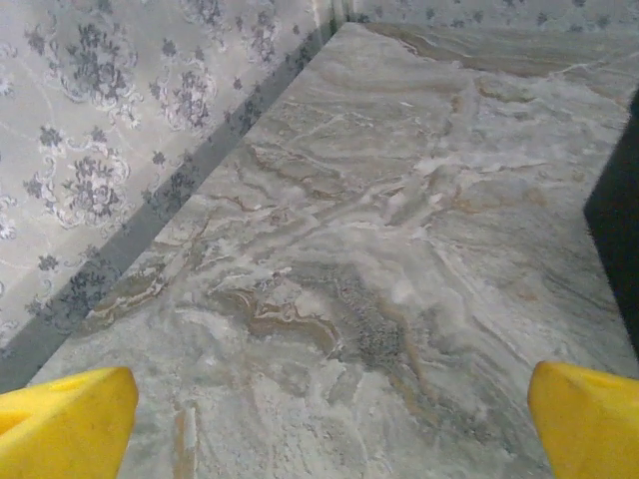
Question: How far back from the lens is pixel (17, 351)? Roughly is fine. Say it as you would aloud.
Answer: Twenty-seven centimetres

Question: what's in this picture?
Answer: a grey and brown marble-patterned surface next to a floral-patterned wall, with two yellow gripper fingers at the bottom and part of a dark object on the right.

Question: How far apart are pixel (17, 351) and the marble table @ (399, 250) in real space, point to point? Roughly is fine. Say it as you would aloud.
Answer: Twenty-seven centimetres

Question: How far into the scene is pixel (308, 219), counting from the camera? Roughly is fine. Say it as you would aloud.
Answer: Twenty-seven centimetres

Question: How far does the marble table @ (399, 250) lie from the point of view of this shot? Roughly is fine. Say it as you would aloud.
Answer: Twenty-four centimetres

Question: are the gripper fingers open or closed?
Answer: open, wide apart

